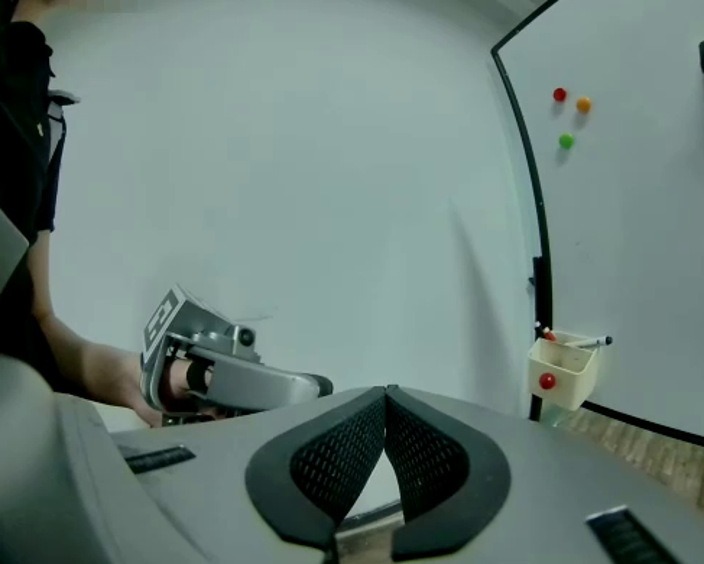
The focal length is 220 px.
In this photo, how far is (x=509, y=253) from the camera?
2.895 feet

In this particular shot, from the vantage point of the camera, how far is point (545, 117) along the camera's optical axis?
0.264 m

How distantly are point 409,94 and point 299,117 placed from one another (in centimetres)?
50.0

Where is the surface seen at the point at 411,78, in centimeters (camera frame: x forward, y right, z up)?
(74.2, 23.2, 92.4)

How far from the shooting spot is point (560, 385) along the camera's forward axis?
0.250 meters

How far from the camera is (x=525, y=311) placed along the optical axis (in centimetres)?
92.3

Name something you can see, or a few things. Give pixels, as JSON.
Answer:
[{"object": "whiteboard", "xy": [677, 239]}]

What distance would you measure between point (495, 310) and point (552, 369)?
66.8cm

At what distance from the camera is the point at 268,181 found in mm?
626

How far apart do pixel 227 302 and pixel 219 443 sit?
63.1 cm

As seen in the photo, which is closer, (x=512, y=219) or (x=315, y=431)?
(x=315, y=431)

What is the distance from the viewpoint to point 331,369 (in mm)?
678

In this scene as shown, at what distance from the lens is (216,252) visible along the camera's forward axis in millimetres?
595

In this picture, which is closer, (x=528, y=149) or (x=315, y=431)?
(x=315, y=431)

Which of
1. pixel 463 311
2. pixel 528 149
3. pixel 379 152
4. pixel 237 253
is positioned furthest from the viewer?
pixel 463 311

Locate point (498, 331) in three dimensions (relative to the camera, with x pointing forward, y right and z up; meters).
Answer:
(0.867, 0.672, -0.242)

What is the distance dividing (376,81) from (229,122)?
593 mm

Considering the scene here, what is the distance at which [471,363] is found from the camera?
2.718ft
